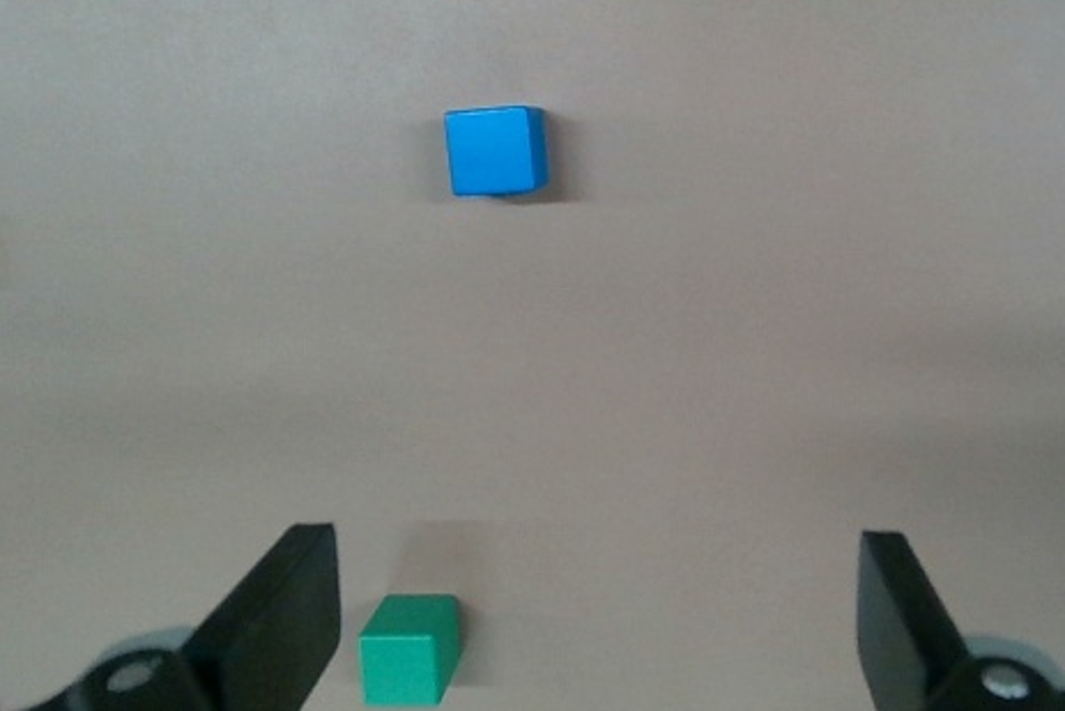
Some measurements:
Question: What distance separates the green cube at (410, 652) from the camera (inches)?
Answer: Around 22.1 inches.

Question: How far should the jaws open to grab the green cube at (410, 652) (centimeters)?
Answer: Around 6.7 centimeters.

